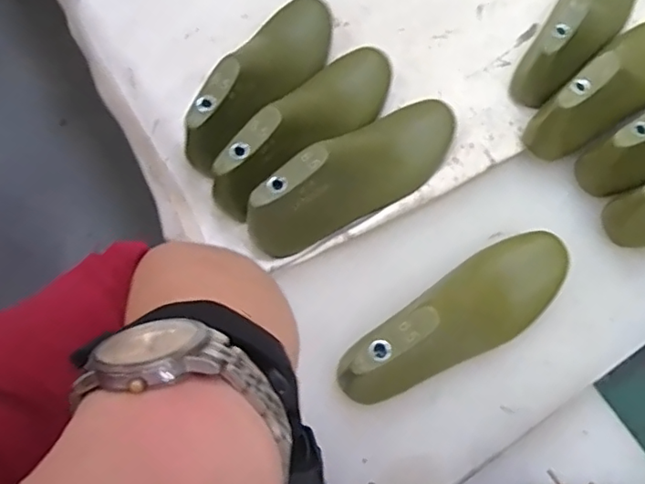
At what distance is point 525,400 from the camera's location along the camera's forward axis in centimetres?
49.9

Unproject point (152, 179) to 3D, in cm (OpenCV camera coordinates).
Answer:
(-18.5, -6.8, 64.0)

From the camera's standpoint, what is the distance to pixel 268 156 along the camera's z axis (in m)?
0.533

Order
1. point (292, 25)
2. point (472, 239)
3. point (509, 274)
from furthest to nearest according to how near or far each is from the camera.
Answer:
1. point (292, 25)
2. point (472, 239)
3. point (509, 274)

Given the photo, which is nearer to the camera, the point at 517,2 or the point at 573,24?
the point at 573,24

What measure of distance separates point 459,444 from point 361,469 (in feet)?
0.287

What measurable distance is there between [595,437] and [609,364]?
0.070 m

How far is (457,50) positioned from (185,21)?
1.013 ft

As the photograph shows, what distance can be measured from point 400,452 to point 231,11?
509 mm

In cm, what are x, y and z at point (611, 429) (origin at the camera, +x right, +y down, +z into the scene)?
(25.4, 16.5, 48.5)

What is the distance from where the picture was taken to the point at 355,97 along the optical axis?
59.3 centimetres

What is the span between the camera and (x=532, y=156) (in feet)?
1.929

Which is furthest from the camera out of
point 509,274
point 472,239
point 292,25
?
point 292,25

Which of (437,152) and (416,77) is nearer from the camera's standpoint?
(437,152)

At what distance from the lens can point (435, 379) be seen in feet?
1.682

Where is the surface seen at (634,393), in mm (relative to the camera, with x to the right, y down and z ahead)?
(307, 149, 541)

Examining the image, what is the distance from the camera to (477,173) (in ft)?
1.895

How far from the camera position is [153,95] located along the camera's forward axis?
615mm

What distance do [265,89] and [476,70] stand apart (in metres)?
0.251

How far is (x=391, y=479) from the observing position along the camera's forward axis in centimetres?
47.8

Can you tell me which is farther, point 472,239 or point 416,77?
point 416,77

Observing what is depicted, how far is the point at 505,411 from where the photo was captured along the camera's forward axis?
1.630ft

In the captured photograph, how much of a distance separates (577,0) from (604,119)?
0.121 meters
